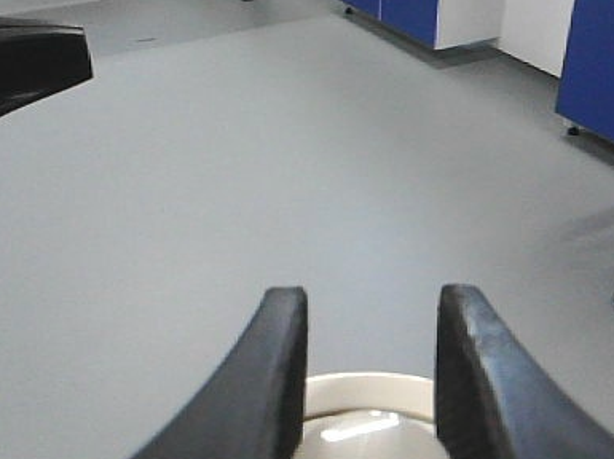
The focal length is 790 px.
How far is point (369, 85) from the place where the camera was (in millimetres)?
2920

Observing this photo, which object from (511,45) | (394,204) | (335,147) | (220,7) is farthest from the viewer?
(220,7)

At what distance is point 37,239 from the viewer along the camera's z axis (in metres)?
2.06

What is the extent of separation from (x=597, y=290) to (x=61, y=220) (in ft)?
4.46

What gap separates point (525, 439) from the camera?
82mm

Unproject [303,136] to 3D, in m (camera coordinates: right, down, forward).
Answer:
(-0.013, -0.301, 2.549)

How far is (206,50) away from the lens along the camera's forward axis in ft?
10.52

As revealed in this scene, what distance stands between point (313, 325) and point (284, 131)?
3.224 ft

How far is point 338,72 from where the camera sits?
9.918ft

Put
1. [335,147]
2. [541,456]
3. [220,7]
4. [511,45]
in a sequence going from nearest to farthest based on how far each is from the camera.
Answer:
[541,456] → [335,147] → [511,45] → [220,7]

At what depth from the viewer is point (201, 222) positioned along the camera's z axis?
2123 mm

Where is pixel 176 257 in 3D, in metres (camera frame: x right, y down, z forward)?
(-0.320, 0.066, 1.991)

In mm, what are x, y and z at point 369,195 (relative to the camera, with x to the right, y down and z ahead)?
(174, -97, 2240)

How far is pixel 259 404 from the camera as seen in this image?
0.09 meters

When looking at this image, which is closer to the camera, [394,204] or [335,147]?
[394,204]

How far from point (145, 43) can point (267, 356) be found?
10.877 feet

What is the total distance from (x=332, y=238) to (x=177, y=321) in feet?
1.54

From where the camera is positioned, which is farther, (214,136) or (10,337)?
(214,136)

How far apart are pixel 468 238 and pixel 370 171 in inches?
16.95

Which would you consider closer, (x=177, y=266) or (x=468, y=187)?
(x=177, y=266)

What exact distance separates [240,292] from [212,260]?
15.1 centimetres

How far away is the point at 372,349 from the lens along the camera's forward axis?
1698 mm

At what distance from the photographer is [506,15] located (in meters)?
3.05
